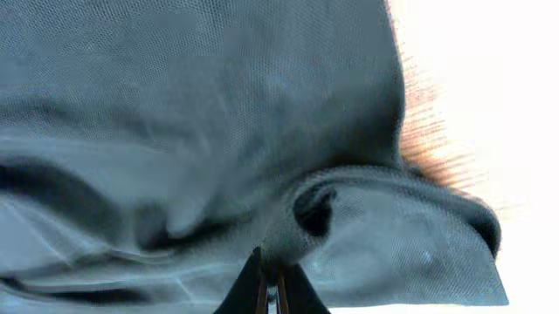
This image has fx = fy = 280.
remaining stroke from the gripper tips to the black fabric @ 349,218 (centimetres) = 2.5
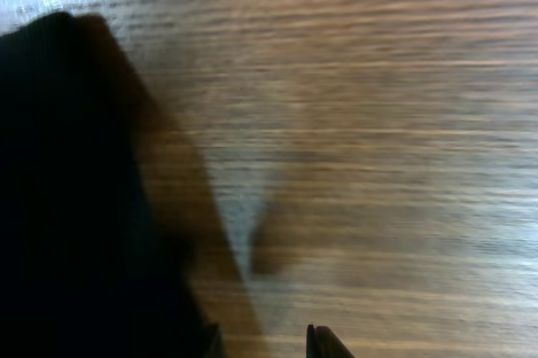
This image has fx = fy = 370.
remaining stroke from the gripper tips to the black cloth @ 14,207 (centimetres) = 1.7
